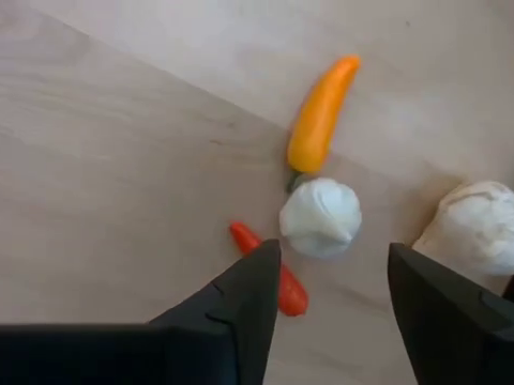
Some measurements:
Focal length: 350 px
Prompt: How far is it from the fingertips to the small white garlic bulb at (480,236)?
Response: approx 7.5 cm

